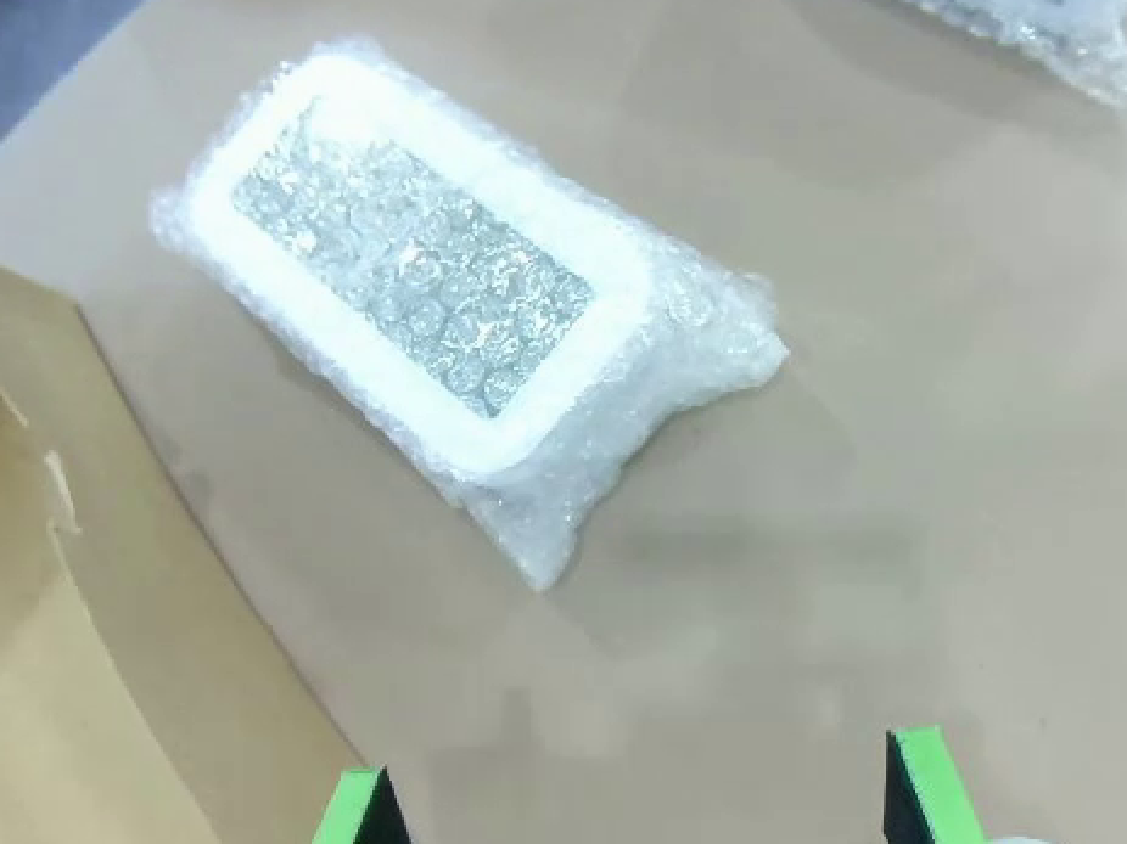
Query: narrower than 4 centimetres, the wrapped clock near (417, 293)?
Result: No.
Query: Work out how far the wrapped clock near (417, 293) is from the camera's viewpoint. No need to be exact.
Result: 21 centimetres or so.
